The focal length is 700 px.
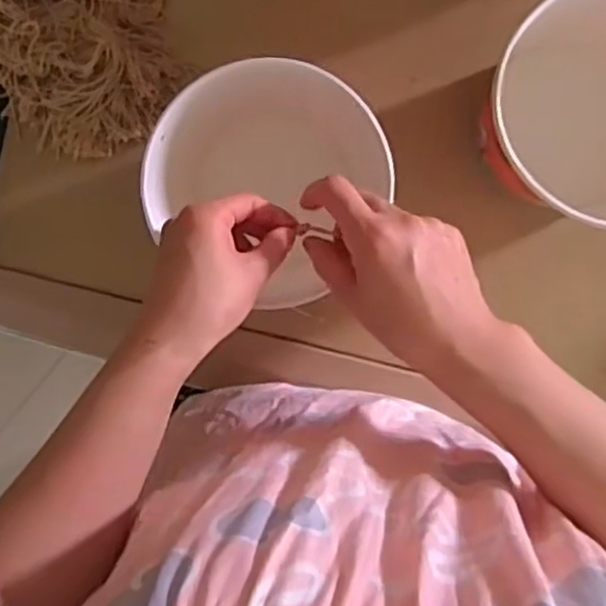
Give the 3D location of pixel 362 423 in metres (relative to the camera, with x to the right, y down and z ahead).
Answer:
(0.033, 0.070, 0.456)

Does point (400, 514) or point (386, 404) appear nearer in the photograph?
point (400, 514)

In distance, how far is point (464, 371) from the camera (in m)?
0.393

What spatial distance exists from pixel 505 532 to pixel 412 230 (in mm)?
152

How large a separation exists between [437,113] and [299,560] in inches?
15.94

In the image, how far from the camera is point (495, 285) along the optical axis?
2.010ft

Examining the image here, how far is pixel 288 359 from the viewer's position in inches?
24.30

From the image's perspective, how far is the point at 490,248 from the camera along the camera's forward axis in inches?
24.05

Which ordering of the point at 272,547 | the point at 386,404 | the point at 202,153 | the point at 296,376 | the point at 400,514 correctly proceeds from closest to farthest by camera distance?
1. the point at 272,547
2. the point at 400,514
3. the point at 386,404
4. the point at 202,153
5. the point at 296,376

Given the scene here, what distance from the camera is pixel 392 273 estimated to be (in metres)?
0.395

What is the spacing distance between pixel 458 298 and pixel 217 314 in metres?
0.130

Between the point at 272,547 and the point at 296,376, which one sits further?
the point at 296,376

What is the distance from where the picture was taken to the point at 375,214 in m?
0.399

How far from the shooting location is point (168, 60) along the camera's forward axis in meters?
0.568

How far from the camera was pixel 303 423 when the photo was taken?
1.523 ft

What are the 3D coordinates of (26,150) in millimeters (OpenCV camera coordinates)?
(-244, -134, 581)

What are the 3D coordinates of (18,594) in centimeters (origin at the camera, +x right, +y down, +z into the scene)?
(-14.5, 14.5, 36.3)

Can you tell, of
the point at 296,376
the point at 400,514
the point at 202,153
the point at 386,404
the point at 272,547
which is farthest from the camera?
the point at 296,376

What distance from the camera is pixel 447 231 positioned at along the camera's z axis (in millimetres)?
422

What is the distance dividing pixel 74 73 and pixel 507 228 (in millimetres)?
377

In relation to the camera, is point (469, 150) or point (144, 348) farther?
point (469, 150)

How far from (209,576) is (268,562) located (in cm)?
2.4

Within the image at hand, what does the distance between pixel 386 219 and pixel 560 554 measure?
0.568 feet
